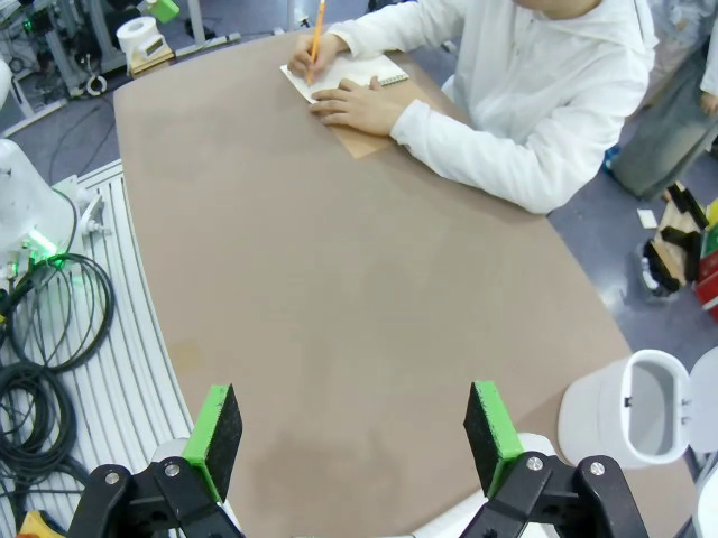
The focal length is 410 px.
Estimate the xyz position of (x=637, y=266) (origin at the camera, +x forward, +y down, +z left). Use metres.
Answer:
(1.741, -0.065, -1.425)

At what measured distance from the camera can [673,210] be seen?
6.420 feet

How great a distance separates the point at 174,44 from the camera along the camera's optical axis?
213.4 cm

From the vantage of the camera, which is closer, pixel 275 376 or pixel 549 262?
pixel 275 376

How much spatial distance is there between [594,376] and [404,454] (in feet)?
0.839

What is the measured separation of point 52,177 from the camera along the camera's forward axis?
1576 millimetres

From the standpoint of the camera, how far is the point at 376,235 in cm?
56.7

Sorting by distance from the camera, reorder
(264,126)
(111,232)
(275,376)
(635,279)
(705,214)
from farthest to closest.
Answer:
(705,214) > (635,279) > (111,232) > (264,126) > (275,376)

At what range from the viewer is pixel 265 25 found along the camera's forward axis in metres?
2.241

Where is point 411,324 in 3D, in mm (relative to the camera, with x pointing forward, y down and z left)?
(517, 58, -67)

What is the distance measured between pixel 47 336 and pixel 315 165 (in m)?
0.572

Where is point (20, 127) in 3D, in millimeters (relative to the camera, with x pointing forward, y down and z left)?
(1681, -897, 1995)

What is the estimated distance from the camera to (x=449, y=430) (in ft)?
1.518

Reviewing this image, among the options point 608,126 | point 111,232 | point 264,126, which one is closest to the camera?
point 608,126

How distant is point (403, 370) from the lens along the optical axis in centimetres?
49.1

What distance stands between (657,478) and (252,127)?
2.836 feet

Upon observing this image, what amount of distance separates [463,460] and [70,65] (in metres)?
2.499

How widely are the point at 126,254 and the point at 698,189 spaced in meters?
3.213

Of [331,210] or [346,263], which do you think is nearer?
[346,263]

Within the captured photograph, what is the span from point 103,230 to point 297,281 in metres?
0.451

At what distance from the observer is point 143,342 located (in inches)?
23.69

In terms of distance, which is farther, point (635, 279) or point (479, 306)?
point (635, 279)

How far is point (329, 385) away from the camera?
0.475 meters
